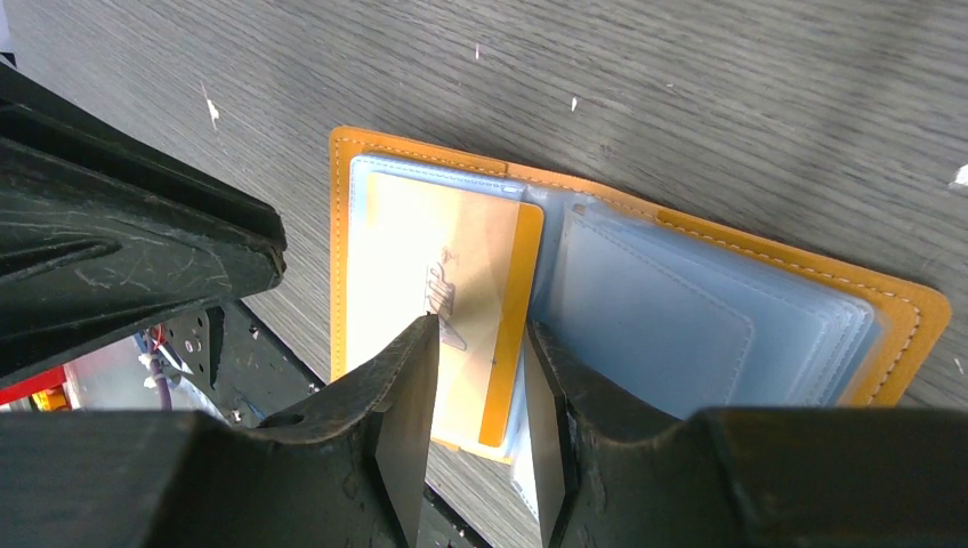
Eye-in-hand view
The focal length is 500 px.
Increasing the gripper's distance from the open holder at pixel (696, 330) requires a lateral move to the left.
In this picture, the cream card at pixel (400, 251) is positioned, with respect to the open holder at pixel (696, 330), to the left.
